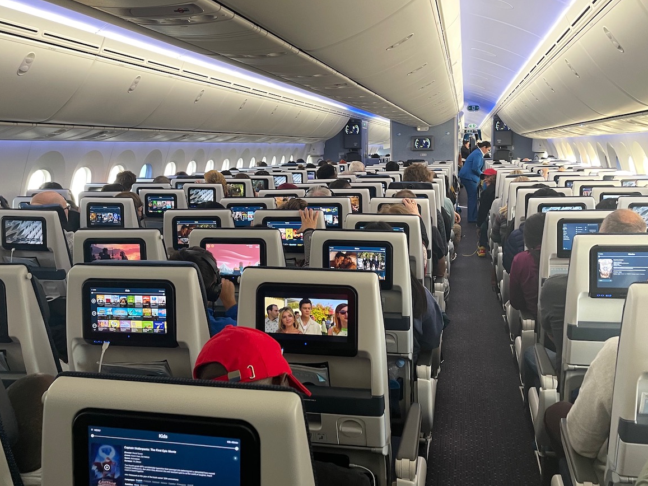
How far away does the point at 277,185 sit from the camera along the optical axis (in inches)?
662

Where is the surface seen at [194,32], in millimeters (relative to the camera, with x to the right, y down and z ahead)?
(-1177, -1914, 6041)

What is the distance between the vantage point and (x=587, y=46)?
9392 millimetres

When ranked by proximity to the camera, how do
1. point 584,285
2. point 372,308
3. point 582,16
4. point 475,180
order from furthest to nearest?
point 475,180 > point 582,16 > point 584,285 > point 372,308

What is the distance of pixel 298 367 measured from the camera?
10.5 feet

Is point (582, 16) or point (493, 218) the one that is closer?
point (582, 16)

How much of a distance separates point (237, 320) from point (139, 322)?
0.48 metres

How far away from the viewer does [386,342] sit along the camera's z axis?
434cm

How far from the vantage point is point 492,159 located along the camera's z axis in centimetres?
3692

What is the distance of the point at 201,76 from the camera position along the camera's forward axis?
44.6 feet

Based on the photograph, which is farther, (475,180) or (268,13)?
(475,180)

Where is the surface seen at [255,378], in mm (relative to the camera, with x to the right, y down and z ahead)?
(-197, 389, 1934)

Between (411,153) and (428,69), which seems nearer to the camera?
(428,69)

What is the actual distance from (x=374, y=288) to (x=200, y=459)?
1549 mm

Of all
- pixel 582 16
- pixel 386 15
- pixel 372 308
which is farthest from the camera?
pixel 582 16

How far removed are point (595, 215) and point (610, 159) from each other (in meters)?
19.6

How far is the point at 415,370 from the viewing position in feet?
15.3

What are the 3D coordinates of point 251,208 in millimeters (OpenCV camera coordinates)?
(-871, -425, 8093)

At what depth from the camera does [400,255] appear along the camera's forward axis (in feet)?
13.6

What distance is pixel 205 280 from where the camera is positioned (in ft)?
13.4

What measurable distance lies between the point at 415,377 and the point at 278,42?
3.86 m

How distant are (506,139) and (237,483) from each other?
3841cm

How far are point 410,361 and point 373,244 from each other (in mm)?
853
